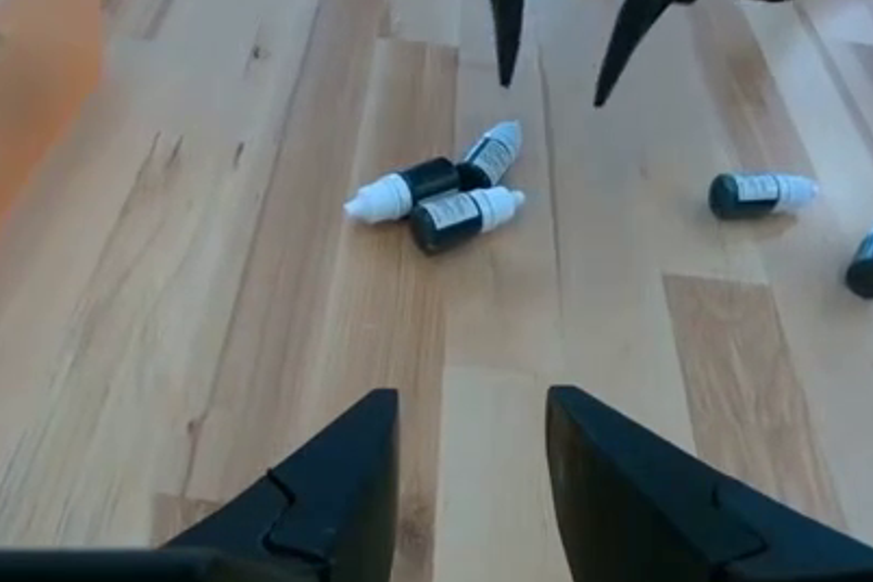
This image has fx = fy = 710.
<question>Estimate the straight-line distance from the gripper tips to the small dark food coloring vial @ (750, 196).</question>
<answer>Around 242 millimetres to the small dark food coloring vial @ (750, 196).</answer>
